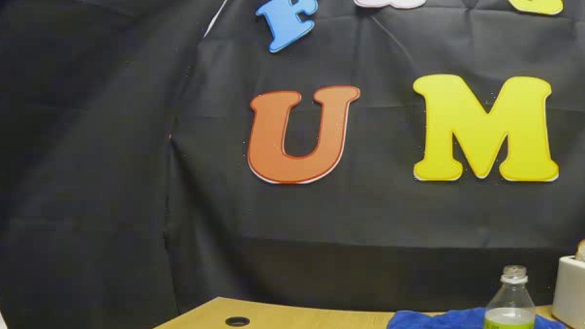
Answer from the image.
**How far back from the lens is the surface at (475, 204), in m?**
0.55m

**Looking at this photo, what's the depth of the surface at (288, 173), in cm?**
76cm

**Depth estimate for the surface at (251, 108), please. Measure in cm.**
88cm

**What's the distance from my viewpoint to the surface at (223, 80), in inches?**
37in

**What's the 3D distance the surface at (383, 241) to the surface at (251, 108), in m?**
0.56m

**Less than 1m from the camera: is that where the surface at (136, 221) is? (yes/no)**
yes

